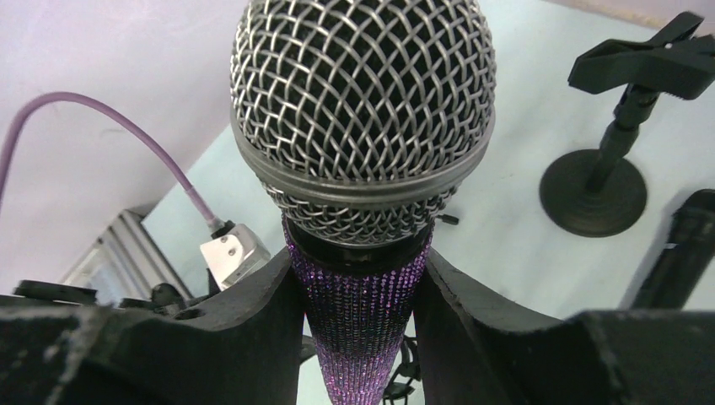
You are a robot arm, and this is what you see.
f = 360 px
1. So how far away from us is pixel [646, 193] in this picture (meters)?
0.399 m
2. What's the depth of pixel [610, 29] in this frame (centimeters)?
50.2 cm
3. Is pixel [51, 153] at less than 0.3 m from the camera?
no
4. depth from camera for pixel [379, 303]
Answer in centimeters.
10.5 cm
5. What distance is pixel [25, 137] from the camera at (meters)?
0.534 m
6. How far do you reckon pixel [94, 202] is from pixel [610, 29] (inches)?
34.7 in
